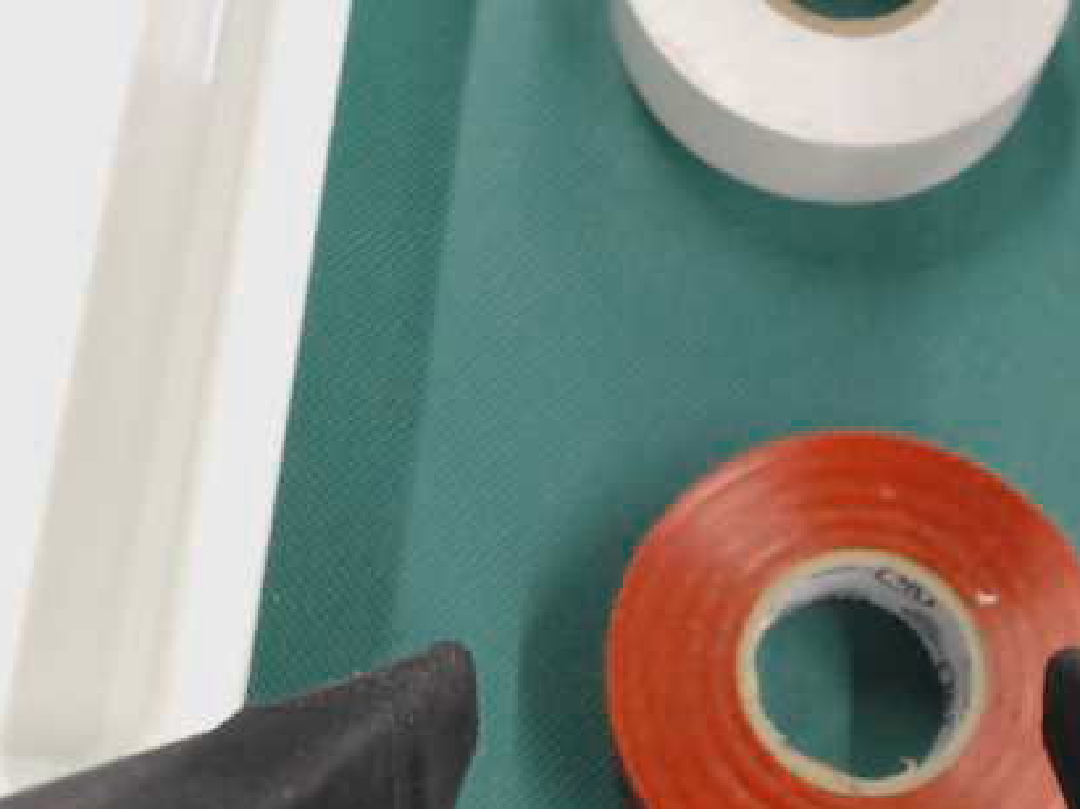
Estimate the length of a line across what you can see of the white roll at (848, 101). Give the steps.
Physical size ≈ 6.1 cm
Endpoints: (645, 101), (1026, 101)
Apparent size = 1026 - 645 = 381 px
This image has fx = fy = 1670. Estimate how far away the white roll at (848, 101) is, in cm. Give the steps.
Distance = focal length × physical size / apparent size = 1670 × 6.1 / 381 = 26.7 cm
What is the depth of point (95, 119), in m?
0.263
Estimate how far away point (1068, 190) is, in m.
0.281
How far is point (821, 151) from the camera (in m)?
0.261
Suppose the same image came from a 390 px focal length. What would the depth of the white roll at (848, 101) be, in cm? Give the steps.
Distance = focal length × physical size / apparent size = 390 × 6.1 / 381 = 6.2 cm
